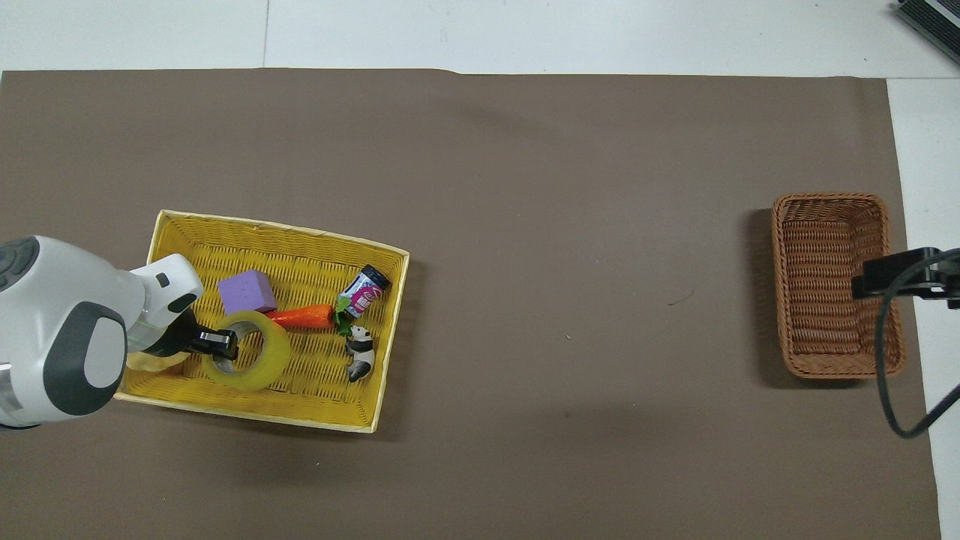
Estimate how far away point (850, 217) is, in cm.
87.5
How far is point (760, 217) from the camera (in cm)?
89.5
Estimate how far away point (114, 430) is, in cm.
82.5
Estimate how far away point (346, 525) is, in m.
0.821
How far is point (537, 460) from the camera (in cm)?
84.2
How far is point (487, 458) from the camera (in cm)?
84.1
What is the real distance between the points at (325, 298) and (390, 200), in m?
0.199
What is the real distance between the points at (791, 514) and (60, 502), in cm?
116.8
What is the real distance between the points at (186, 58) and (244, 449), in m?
0.699
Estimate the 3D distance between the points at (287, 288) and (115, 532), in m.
0.461
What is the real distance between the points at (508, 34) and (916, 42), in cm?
75.8
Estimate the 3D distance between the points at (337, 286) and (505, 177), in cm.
34.5
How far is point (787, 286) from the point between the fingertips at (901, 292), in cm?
36.2
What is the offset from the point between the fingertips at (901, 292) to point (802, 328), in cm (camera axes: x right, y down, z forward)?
13.9, 7.6, 37.1
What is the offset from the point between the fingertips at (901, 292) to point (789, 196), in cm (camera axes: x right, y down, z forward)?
11.3, -14.3, 36.4
